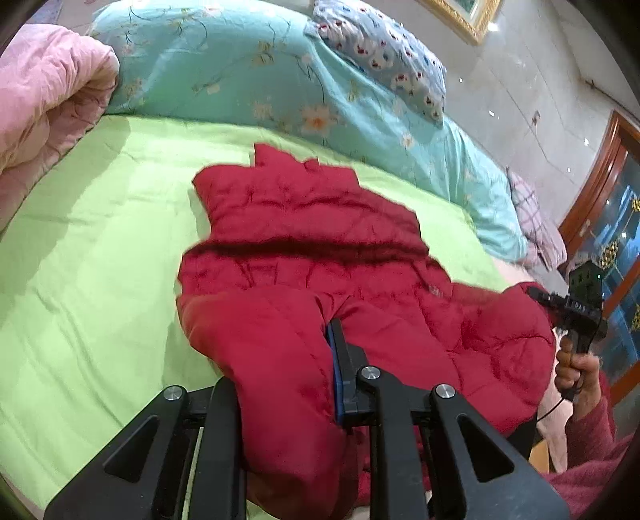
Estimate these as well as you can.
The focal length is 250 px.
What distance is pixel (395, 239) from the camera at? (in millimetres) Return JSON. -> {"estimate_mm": 413}
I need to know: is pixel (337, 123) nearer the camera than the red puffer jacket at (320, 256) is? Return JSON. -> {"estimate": false}
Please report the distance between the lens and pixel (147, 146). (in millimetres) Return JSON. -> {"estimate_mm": 404}
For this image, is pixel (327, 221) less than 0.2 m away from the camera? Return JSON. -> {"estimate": false}
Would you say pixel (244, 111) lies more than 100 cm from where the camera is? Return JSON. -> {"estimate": false}
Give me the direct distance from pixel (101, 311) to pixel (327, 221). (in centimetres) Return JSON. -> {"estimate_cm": 32.5}
